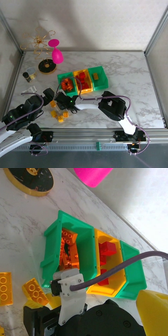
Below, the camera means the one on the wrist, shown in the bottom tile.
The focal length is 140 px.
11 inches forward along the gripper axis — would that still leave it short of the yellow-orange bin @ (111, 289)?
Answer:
no
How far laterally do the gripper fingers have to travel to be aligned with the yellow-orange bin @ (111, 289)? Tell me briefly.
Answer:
For the yellow-orange bin @ (111, 289): 5.1 inches to the right.
